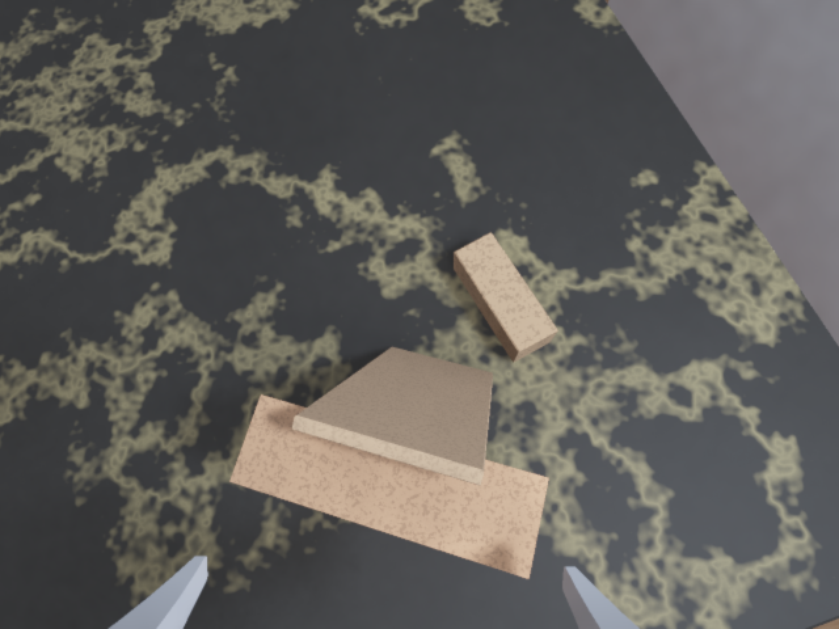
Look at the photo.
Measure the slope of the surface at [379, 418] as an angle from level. 66°
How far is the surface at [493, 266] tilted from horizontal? 0°
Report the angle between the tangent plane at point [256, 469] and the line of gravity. 90°
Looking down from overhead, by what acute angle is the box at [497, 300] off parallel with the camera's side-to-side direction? 61°
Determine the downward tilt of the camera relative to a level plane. 72°
